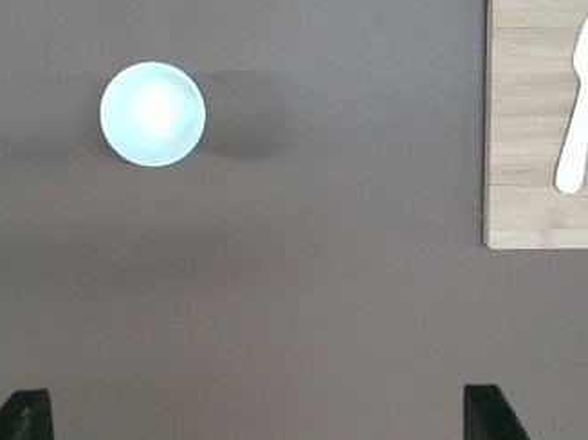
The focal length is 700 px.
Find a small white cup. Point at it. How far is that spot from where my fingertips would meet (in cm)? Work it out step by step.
Where the fingertips would meet: pixel (257, 399), depth ~ 16.4 cm
Small white cup: pixel (152, 116), depth ~ 50.9 cm
Forward = object depth - fingertip depth = 50.9 - 16.4 = 34.5 cm
Right of the fingertips ~ -9.9 cm
Down from the fingertips ~ -8.1 cm
Total distance = sqrt(forward**2 + right**2 + down**2) = sqrt(34.5**2 + (-9.9)**2 + (-8.1)**2) = 36.8 cm
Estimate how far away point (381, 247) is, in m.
0.600
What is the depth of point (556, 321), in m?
0.607
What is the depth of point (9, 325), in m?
0.604
